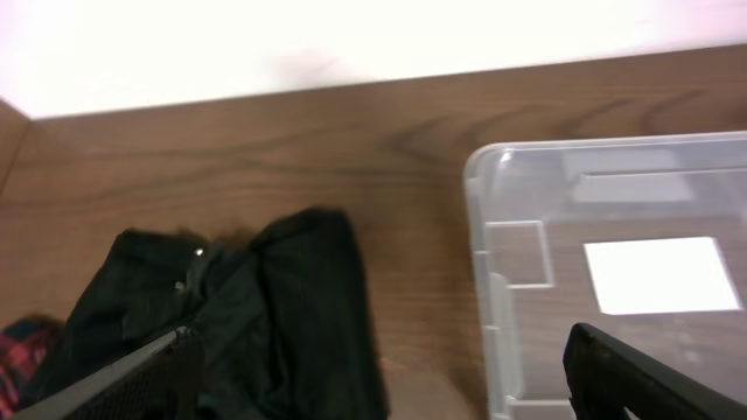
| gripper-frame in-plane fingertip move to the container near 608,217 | 240 mm to the right, 105 mm down |
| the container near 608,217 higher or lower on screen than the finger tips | Higher |
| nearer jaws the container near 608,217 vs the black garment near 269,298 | The black garment |
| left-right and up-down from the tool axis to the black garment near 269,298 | 98 mm to the left, 153 mm down |
